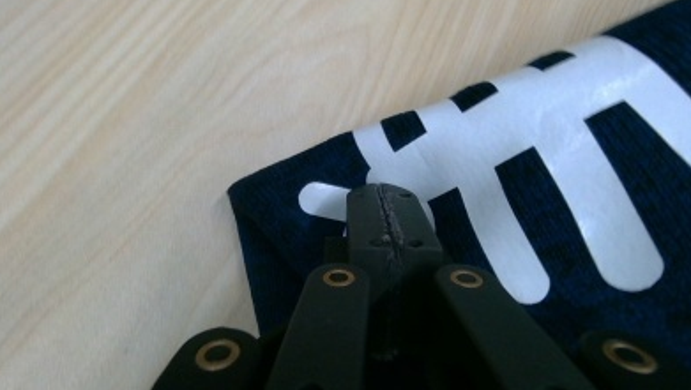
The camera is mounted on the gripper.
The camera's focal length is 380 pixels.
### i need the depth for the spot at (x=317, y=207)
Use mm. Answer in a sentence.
In this image, the depth of the spot at (x=317, y=207) is roughly 101 mm.

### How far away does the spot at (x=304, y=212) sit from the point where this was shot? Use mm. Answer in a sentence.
Looking through the camera, the spot at (x=304, y=212) is about 100 mm away.

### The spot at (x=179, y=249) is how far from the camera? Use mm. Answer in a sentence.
The depth of the spot at (x=179, y=249) is 115 mm.

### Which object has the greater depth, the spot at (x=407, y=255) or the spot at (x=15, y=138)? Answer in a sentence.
In this photo, of the spot at (x=407, y=255) and the spot at (x=15, y=138), the more distant one is the spot at (x=15, y=138).

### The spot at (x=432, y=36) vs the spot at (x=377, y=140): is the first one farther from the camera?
Yes.

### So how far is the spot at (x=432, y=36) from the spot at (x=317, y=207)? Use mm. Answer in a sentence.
distance from the spot at (x=432, y=36) to the spot at (x=317, y=207) is roughly 89 mm

